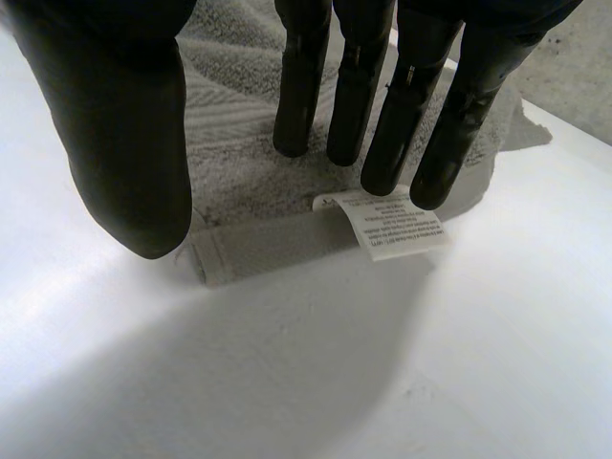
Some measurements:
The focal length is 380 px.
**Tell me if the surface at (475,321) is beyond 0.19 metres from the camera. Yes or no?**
No

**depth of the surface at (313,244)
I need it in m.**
0.148 metres

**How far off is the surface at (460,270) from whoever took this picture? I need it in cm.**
17.2 centimetres

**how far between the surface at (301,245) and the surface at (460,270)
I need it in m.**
0.078 metres

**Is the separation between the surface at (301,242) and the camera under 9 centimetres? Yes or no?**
No

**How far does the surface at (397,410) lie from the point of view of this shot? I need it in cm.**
11.6 centimetres

